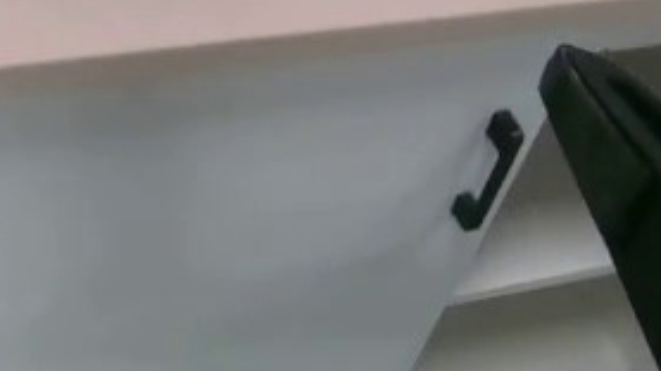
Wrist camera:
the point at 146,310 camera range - 0.53 meters
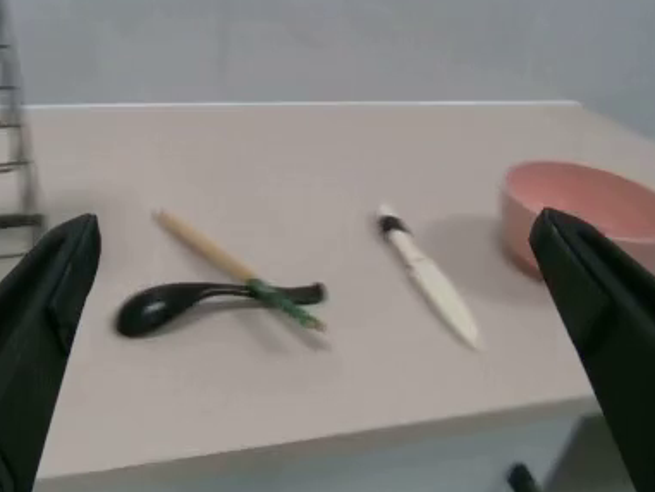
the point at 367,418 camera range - 0.35 meters
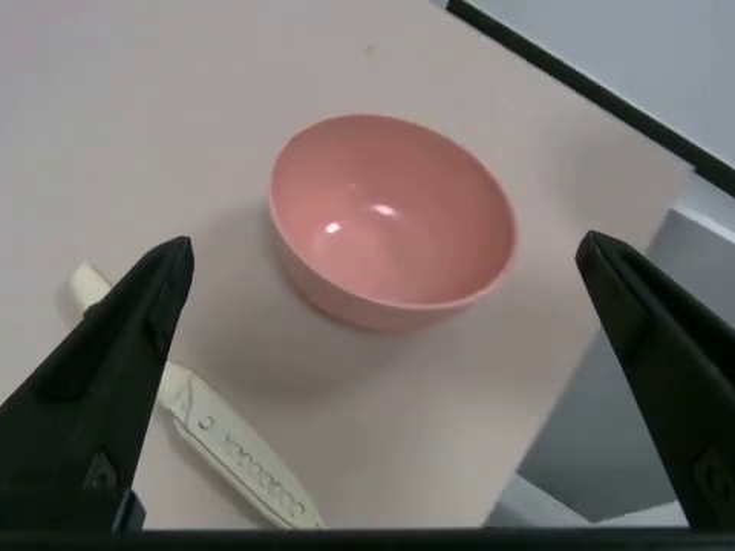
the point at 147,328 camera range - 0.10 meters
